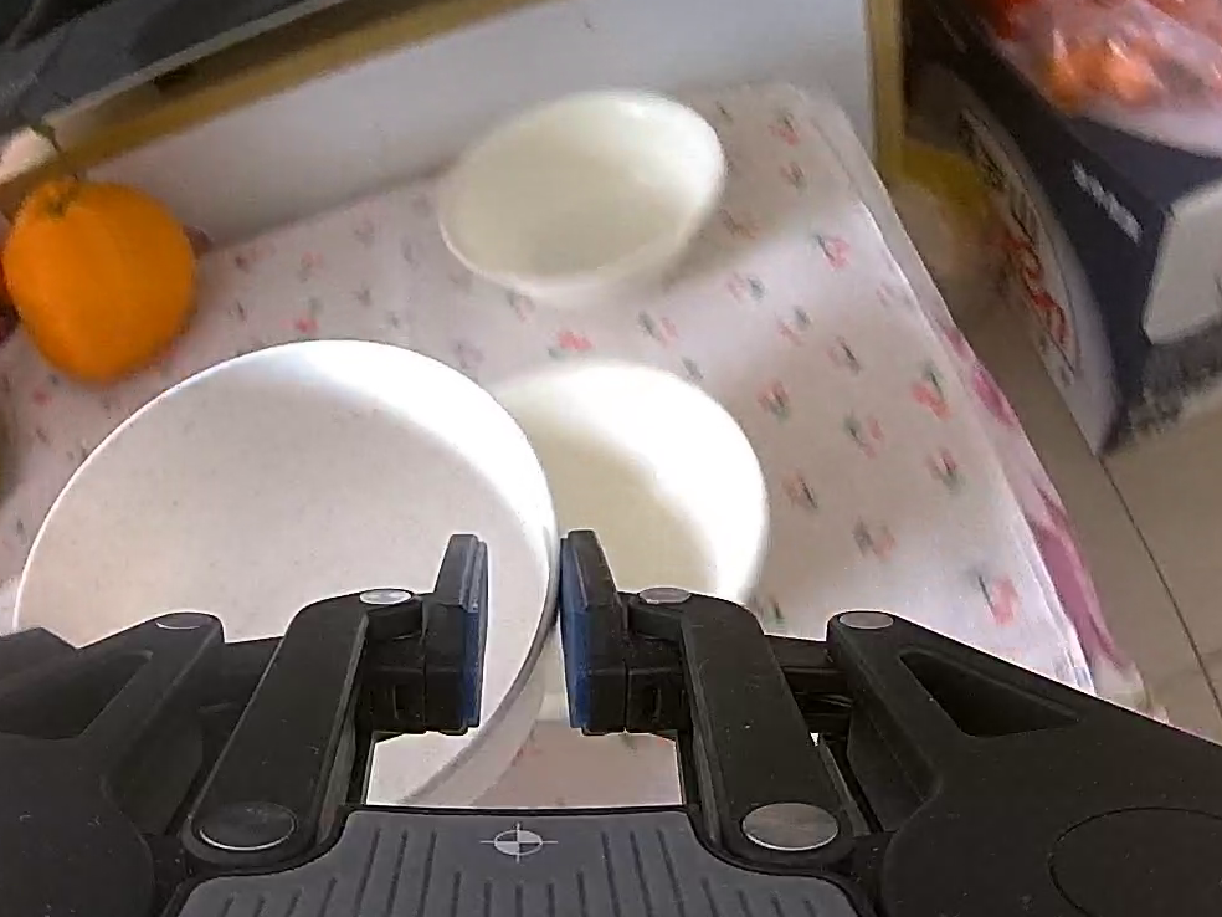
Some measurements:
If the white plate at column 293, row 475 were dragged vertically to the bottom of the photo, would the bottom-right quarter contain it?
No.
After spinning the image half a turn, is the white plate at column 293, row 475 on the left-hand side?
No.
